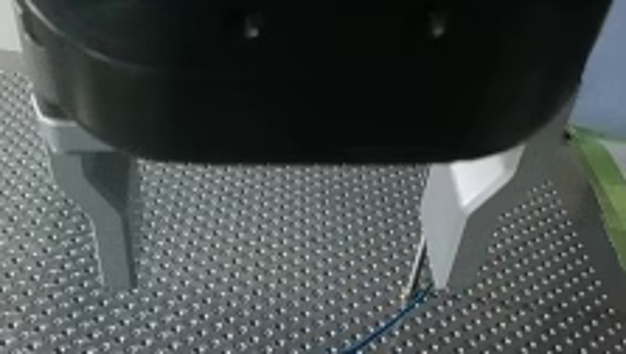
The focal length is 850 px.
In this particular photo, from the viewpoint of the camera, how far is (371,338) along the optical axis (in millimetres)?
656

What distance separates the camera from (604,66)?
1.290m

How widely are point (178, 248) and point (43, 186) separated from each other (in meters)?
0.153

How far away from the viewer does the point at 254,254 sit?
740 mm

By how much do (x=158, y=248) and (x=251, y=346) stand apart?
0.468 feet

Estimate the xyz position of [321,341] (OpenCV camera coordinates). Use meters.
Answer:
(0.007, 0.126, 0.652)

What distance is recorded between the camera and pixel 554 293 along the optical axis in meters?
0.763

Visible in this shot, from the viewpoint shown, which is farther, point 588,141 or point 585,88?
point 585,88

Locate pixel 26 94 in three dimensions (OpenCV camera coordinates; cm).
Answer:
(-32.1, -9.4, 93.9)

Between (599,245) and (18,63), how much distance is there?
0.678 m

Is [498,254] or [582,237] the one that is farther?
[582,237]

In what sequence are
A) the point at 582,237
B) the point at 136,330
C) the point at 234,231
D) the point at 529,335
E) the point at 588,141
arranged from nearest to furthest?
the point at 136,330 → the point at 529,335 → the point at 234,231 → the point at 582,237 → the point at 588,141

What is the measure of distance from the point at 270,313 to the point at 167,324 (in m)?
0.085

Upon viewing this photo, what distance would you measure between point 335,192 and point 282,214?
0.078 metres

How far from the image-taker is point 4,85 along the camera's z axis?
0.949 m

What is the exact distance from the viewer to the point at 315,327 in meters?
0.666

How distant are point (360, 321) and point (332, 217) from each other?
15.3 centimetres

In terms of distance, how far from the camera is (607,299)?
76.8cm

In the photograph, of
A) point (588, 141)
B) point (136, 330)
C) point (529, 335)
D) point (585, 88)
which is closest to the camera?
point (136, 330)

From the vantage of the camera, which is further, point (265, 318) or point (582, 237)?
point (582, 237)

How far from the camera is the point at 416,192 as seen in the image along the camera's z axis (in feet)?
2.897

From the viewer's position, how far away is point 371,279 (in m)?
0.735

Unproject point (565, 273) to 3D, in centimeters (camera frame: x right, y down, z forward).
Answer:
(22.5, 8.8, 79.3)
